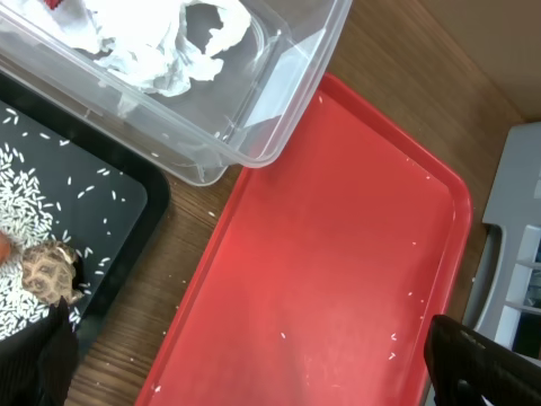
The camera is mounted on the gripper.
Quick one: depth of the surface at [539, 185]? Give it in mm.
462mm
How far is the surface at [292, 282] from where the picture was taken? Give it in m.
0.358m
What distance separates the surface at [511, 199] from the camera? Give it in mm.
481mm
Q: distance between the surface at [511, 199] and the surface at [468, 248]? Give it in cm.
8.3cm
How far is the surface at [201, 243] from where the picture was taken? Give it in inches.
12.6in
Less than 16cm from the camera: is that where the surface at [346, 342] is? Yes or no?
no
